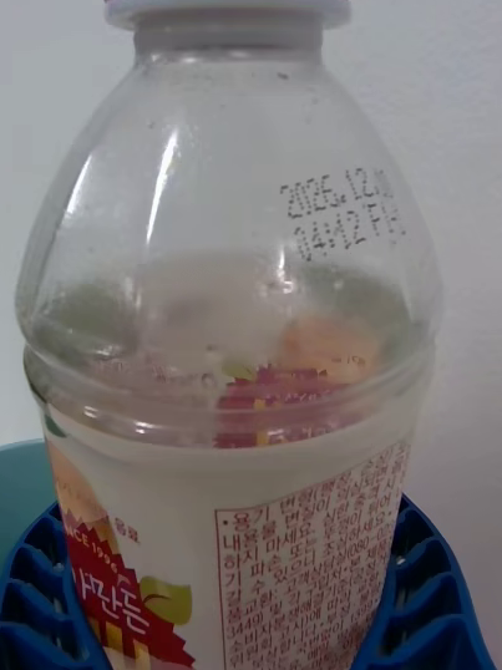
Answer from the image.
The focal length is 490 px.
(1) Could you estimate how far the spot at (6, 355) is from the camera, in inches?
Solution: Approximately 20.7 in
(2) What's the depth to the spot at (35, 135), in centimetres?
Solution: Approximately 37.3 cm
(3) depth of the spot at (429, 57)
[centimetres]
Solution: Approximately 25.7 cm
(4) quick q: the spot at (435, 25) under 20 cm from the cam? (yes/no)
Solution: No
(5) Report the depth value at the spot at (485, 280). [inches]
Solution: Approximately 11.2 in
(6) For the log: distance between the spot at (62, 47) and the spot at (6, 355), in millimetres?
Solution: Approximately 329 mm
